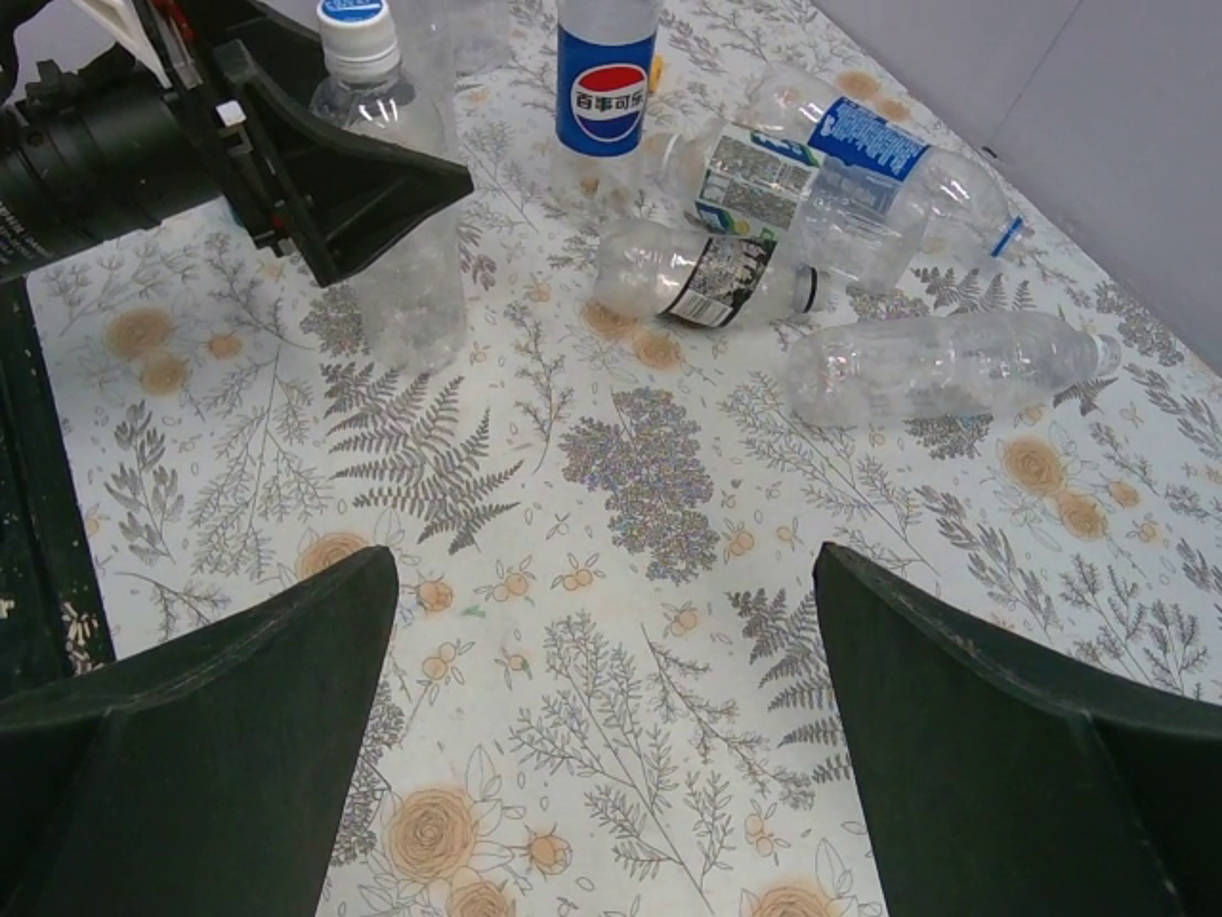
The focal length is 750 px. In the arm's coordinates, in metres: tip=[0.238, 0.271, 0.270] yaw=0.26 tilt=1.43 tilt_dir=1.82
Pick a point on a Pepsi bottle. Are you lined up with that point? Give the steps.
Pepsi bottle: pixel (608, 37)
Going straight down, the gripper lands at: (569, 780)
Offset right in the picture ≈ 0.005 m
Offset up in the picture ≈ 0.364 m
Picture right, in the arm's axes = (cos(yaw), sin(yaw)) = (cos(0.26), sin(0.26)) = (0.966, 0.257)
Picture up, in the arm's axes = (-sin(yaw), cos(yaw)) = (-0.257, 0.966)
Move = offset right × picture right + offset up × picture up = 0.005 × (0.966, 0.257) + 0.364 × (-0.257, 0.966) = (-0.089, 0.353) m
New position = tip + move = (0.238, 0.271) + (-0.089, 0.353) = (0.149, 0.624) m
Distance to move = √((-0.089)² + 0.353²) = 0.364 m
Lined up (within 0.02 m)? 0.364 ≥ 0.02, so no
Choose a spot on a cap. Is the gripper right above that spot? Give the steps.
Cap: pixel (358, 33)
Going straight down, the gripper lands at: (569, 780)
Offset right in the picture ≈ -0.101 m
Offset up in the picture ≈ 0.247 m
Picture right, in the arm's axes = (cos(yaw), sin(yaw)) = (cos(0.26), sin(0.26)) = (0.966, 0.257)
Picture up, in the arm's axes = (-sin(yaw), cos(yaw)) = (-0.257, 0.966)
Move = offset right × picture right + offset up × picture up = -0.101 × (0.966, 0.257) + 0.247 × (-0.257, 0.966) = (-0.161, 0.213) m
New position = tip + move = (0.238, 0.271) + (-0.161, 0.213) = (0.077, 0.484) m
Distance to move = √((-0.161)² + 0.213²) = 0.267 m
Lined up (within 0.02 m)? 0.267 ≥ 0.02, so no
